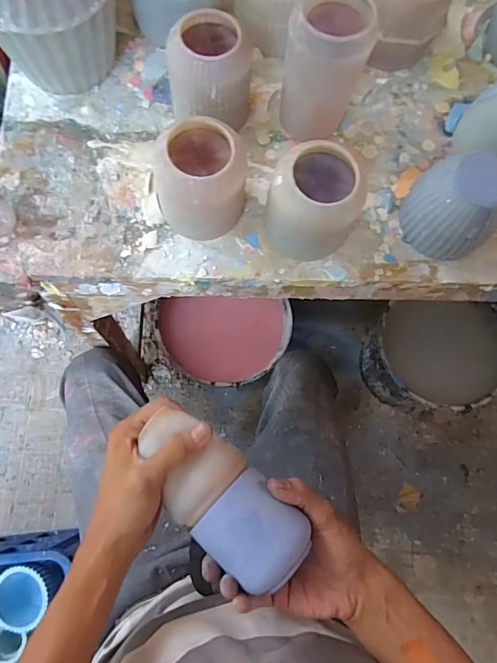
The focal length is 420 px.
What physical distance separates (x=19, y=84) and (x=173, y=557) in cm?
53.5

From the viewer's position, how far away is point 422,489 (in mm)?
1105

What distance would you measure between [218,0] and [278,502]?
48.8cm

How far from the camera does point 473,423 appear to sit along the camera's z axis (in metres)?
1.17

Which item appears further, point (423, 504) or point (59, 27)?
point (423, 504)

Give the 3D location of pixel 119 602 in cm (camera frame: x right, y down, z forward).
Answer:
(-14.3, 30.2, 44.4)

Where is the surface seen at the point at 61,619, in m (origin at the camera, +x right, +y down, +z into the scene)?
(-0.136, 0.210, 0.288)

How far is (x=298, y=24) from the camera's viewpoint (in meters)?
0.35

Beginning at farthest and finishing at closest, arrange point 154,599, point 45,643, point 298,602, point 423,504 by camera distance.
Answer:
point 423,504, point 154,599, point 298,602, point 45,643

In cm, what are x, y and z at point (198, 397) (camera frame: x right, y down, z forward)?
(-13.6, 18.1, 111.8)

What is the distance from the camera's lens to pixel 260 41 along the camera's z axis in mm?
465

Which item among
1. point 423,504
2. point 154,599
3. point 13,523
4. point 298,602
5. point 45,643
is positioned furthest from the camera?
point 423,504

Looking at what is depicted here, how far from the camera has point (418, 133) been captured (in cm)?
46.5

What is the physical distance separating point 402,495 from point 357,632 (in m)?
0.84

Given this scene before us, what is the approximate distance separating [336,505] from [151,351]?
715 mm

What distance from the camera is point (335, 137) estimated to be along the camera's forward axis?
0.45 metres

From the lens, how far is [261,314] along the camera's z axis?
996 millimetres

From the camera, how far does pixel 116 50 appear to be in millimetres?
459

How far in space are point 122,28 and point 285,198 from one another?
305 millimetres

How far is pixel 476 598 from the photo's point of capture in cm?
103.1

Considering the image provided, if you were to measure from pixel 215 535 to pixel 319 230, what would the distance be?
25.6 centimetres

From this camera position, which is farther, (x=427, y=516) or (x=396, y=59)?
(x=427, y=516)

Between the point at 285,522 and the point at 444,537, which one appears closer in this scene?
the point at 285,522
